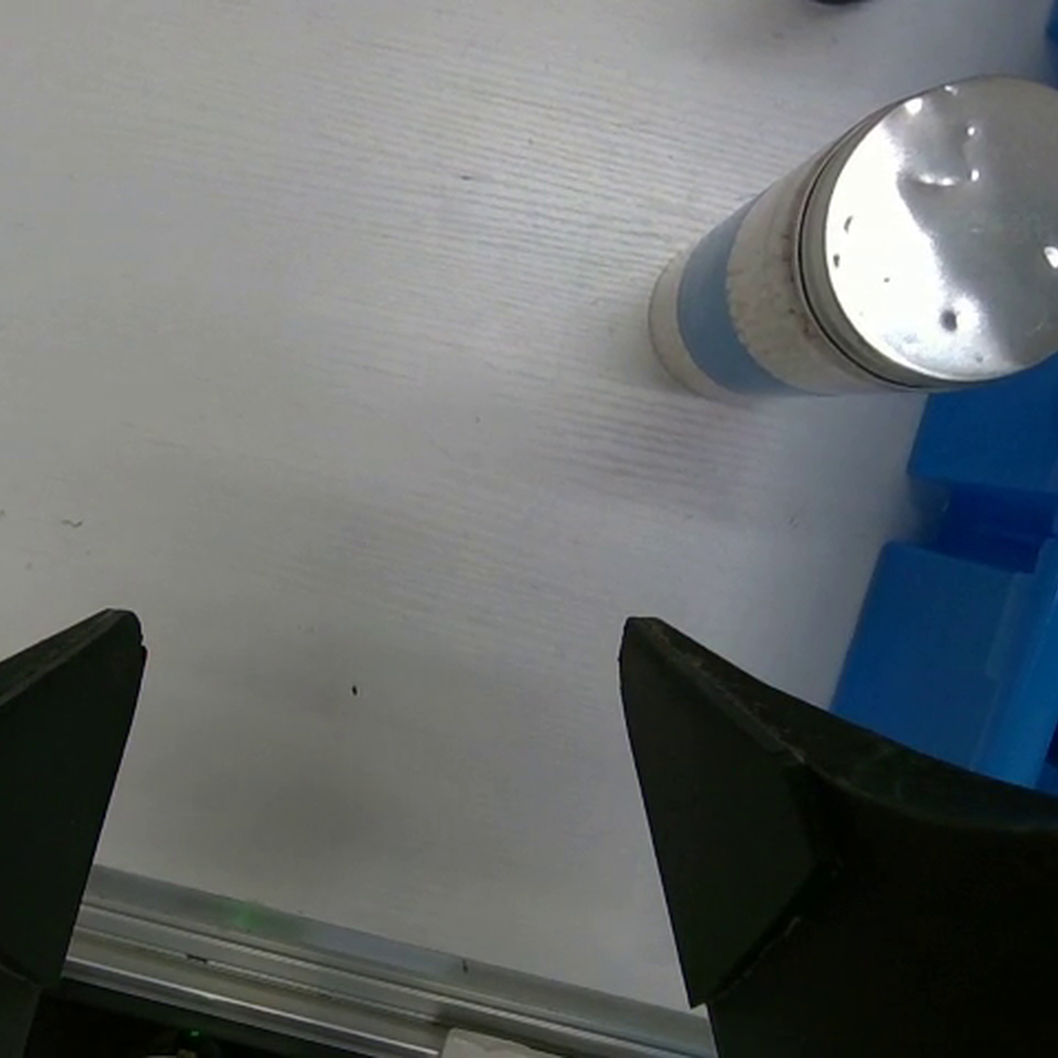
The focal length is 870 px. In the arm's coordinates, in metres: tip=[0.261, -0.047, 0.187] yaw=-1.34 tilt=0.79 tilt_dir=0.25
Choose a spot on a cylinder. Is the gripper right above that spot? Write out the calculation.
Cylinder: at (940, 252)
Where the gripper would land: (407, 536)
Offset right in the image ~ 0.106 m
Offset up in the image ~ 0.070 m
Image right, in the arm's axes = (cos(yaw), sin(yaw)) = (cos(-1.34), sin(-1.34)) = (0.229, -0.973)
Image up, in the arm's axes = (-sin(yaw), cos(yaw)) = (0.973, 0.229)
Move = offset right * image right + offset up * image up = 0.106 * (0.229, -0.973) + 0.070 * (0.973, 0.229) = (0.092, -0.087) m
Target = tip + move = (0.261, -0.047) + (0.092, -0.087) = (0.353, -0.134) m
Length of the move = sqrt(0.092**2 + (-0.087)**2) = 0.127 m
Lined up (within 0.02 m)? 0.127 >= 0.02, so no
